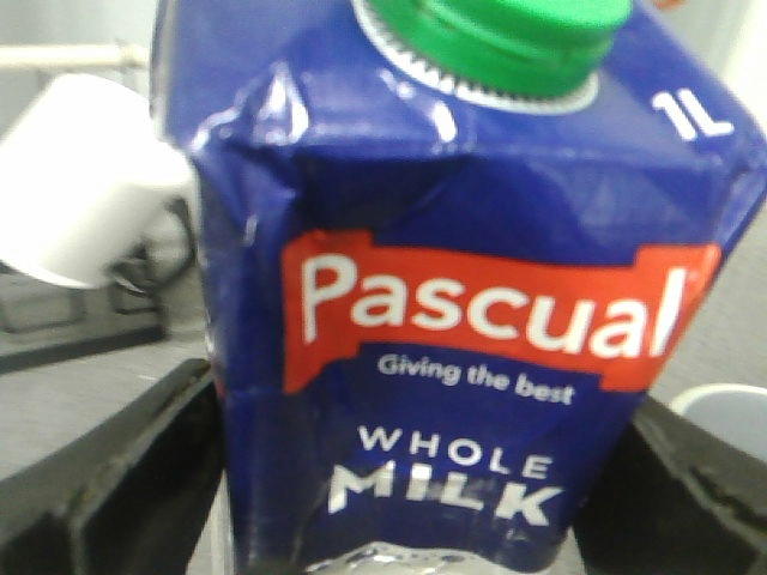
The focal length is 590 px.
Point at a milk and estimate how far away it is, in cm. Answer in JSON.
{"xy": [467, 361], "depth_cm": 6.9}
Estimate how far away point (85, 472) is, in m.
0.069
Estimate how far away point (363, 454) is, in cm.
7.9
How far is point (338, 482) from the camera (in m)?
0.082
